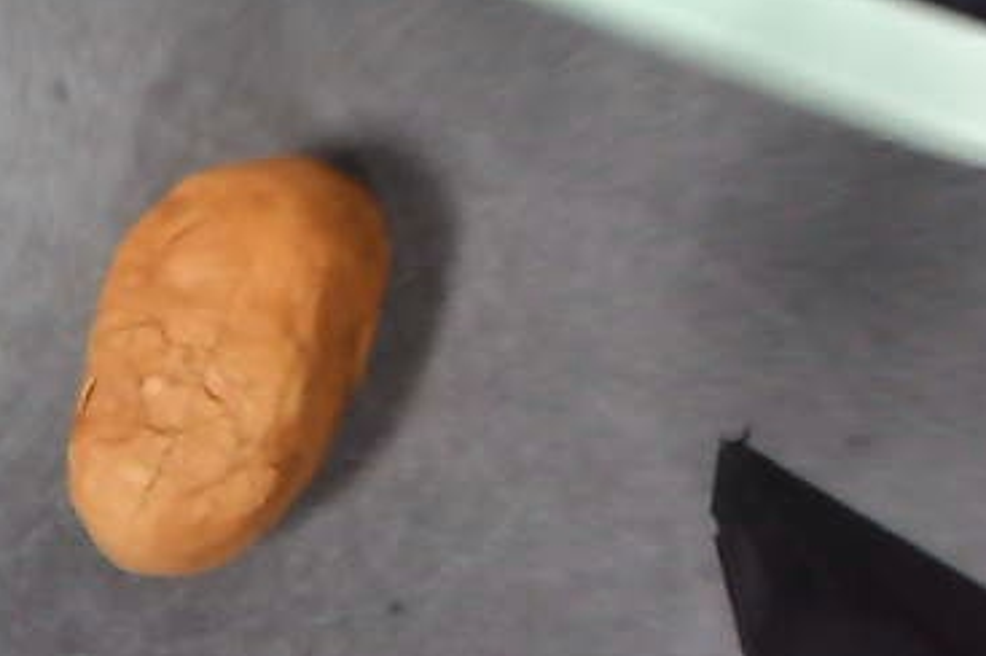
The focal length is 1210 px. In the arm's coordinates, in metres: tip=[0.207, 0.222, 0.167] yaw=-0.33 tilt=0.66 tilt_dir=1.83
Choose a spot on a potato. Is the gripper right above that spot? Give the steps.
Potato: at (243, 294)
Where the gripper would land: (605, 448)
Gap right in the picture ≈ -0.059 m
Gap up in the picture ≈ 0.028 m
Picture right, in the arm's axes = (cos(yaw), sin(yaw)) = (cos(-0.33), sin(-0.33)) = (0.946, -0.324)
Picture up, in the arm's axes = (-sin(yaw), cos(yaw)) = (0.324, 0.946)
Move = gap right * picture right + gap up * picture up = -0.059 * (0.946, -0.324) + 0.028 * (0.324, 0.946) = (-0.047, 0.046) m
Goal = tip + move = (0.207, 0.222) + (-0.047, 0.046) = (0.160, 0.268) m
Distance to move = sqrt((-0.047)^2 + 0.046^2) = 0.066 m
Lined up (within 0.02 m)? 0.066 >= 0.02, so no
